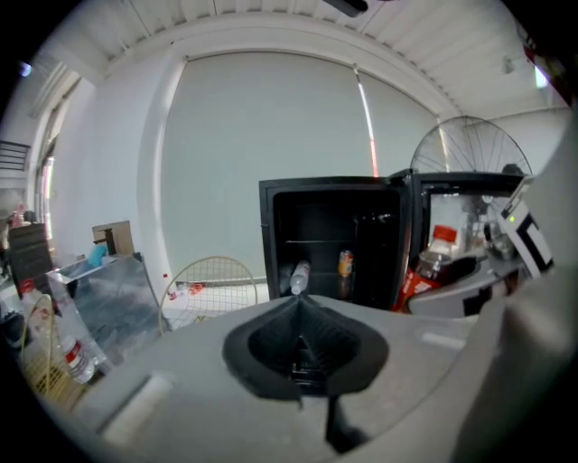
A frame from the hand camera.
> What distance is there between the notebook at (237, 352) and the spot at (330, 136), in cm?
The camera can't see the notebook from here.
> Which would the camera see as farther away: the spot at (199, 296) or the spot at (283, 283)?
Of the spot at (199, 296) and the spot at (283, 283), the one with the larger depth is the spot at (199, 296).
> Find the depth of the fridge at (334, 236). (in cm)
The fridge at (334, 236) lies at roughly 61.7 cm from the camera.
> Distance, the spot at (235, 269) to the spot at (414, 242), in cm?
From the spot at (235, 269) to the spot at (414, 242) it is 100.9 cm.
